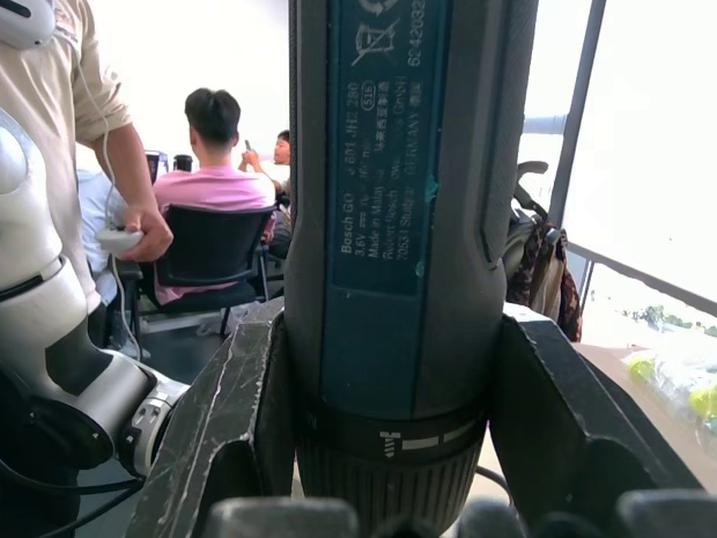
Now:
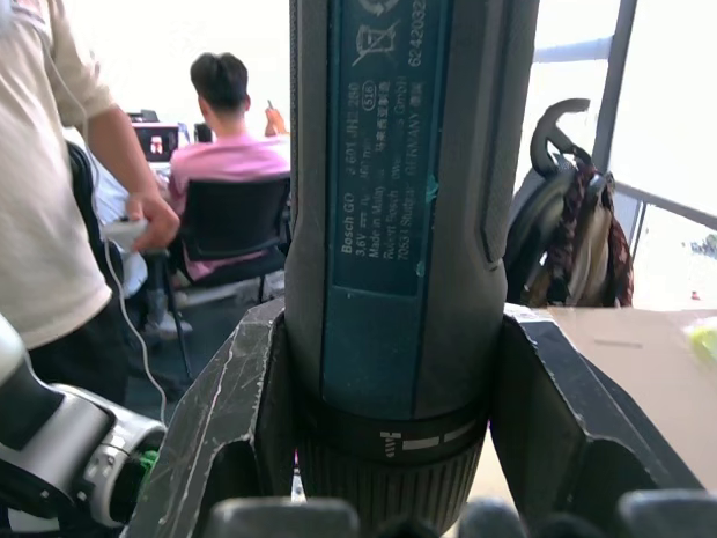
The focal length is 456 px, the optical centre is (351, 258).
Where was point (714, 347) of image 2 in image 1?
[647, 374]
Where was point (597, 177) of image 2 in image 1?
[553, 230]
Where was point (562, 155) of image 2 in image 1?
[523, 211]
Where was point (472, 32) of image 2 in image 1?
on the gripper
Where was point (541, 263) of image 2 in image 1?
hidden
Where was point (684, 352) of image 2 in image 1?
[623, 379]
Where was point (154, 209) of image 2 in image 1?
[150, 223]
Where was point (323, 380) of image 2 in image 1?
on the gripper
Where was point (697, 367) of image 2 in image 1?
[634, 391]
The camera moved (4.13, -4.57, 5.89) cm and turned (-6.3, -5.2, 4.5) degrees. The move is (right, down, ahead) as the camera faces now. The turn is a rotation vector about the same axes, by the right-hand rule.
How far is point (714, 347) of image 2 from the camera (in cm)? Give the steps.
In image 1: (647, 374)
Lens distortion: small
Without the rotation = (647, 374) rotated by (6.3, 5.2, -4.5) degrees = (710, 302)
Parallax in y = 302 - 347 = -45 px
Pixels from centre = 302 - 258 = 44 px
Depth = (focal length · move down - pixels from centre · move ahead) / parallax = (456 · (-4.57) - 44 · 5.89) / (-45) = (-2083.92 - 259.16) / (-45) = -2343.08 / (-45) = 52.1 cm
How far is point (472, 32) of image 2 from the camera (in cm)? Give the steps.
In image 1: it moves with the camera, so can't triangulate
Depth by eye ≈ 5.6 cm
